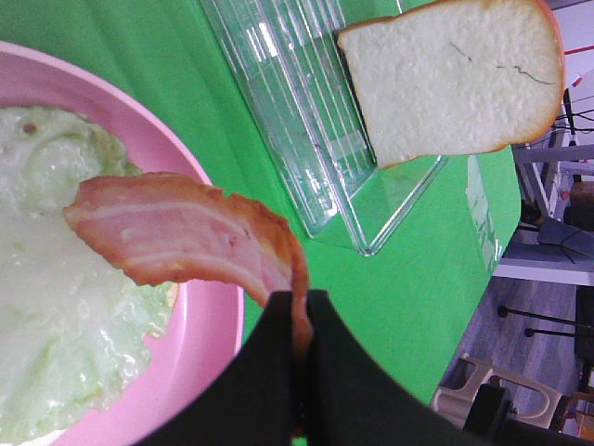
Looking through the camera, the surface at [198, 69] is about 24 centimetres away.
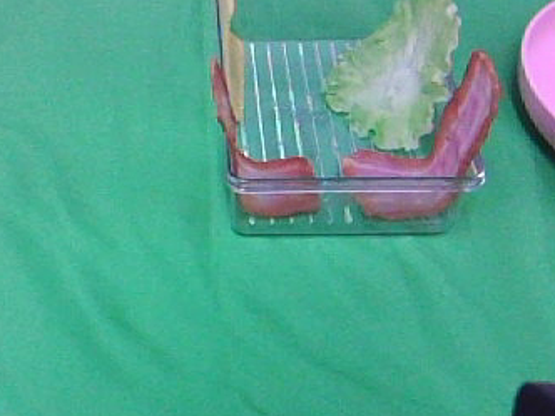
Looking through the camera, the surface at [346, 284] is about 45 centimetres away.
